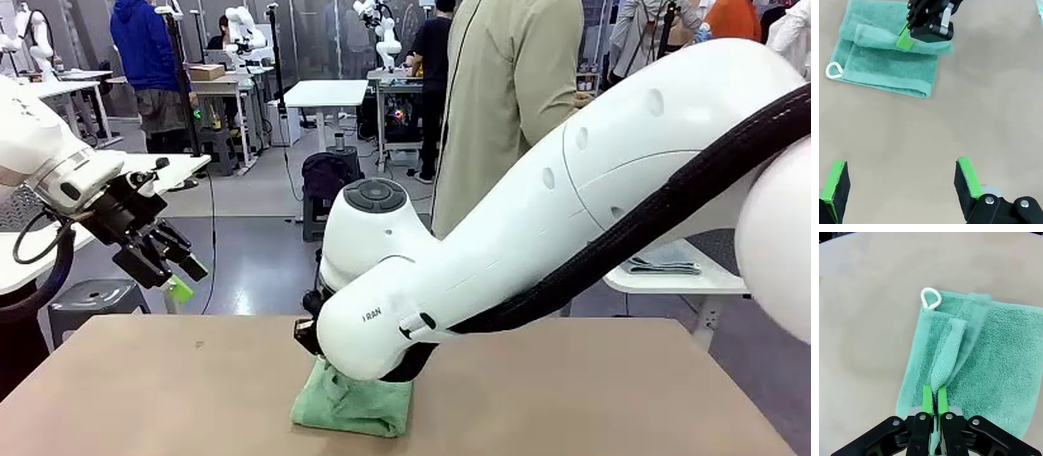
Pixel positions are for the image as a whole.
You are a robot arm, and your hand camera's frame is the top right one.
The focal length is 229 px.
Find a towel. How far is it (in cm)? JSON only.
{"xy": [883, 64], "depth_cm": 38.8}
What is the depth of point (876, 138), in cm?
36.3
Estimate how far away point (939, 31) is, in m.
0.228
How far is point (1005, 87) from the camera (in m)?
0.412
